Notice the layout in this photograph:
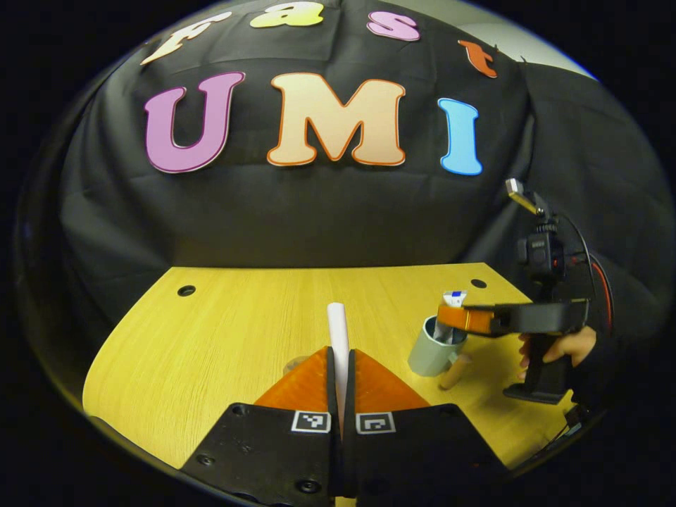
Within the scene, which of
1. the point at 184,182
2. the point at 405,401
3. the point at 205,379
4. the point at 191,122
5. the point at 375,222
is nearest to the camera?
the point at 405,401

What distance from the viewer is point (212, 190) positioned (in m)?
0.48

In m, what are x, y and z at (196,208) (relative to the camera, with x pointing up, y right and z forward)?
(0.133, -0.369, 0.492)

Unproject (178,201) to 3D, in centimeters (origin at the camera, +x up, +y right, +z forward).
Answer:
(15.4, -41.6, 46.6)

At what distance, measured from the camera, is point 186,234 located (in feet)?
1.70

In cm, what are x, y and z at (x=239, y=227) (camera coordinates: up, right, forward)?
(7.8, -26.2, 55.2)

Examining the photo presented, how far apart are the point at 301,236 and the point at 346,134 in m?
0.33

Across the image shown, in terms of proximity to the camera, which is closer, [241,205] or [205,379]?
[205,379]

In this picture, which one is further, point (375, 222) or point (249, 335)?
point (375, 222)

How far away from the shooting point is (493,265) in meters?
0.68

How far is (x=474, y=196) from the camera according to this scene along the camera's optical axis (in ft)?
1.99

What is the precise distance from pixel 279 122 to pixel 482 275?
0.80 m

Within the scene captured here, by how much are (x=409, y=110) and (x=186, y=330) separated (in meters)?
0.82

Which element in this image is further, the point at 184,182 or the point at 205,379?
the point at 184,182

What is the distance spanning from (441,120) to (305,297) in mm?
681

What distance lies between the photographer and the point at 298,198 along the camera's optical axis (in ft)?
1.82

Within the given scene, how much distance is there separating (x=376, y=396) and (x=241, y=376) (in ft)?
1.01

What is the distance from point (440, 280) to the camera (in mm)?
613

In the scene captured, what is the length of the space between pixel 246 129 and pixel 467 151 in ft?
2.05

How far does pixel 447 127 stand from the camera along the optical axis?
0.51 m

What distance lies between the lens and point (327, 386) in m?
0.09

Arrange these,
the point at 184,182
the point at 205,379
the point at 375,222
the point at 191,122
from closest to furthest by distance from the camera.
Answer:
the point at 205,379
the point at 191,122
the point at 184,182
the point at 375,222

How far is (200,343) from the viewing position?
33.7 centimetres
